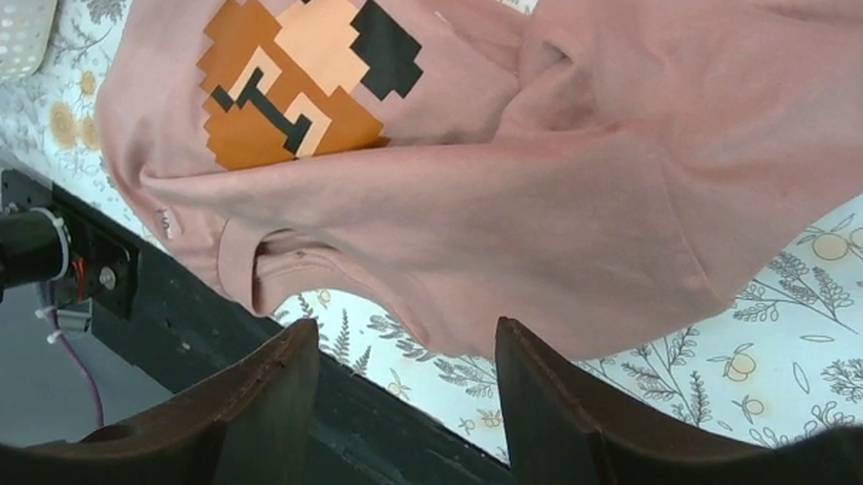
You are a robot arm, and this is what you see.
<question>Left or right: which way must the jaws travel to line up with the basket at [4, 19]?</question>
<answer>I'm going with left.</answer>
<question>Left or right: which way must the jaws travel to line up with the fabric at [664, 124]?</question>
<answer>I'm going with right.</answer>
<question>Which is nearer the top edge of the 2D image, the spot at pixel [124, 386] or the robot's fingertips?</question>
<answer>The robot's fingertips are closer to the top edge than the spot at pixel [124, 386].</answer>
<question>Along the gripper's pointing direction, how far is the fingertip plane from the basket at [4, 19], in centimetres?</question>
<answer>30 cm more.</answer>
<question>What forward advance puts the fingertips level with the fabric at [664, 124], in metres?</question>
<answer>0.07 m ahead.</answer>
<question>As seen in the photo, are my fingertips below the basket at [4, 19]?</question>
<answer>Yes.</answer>
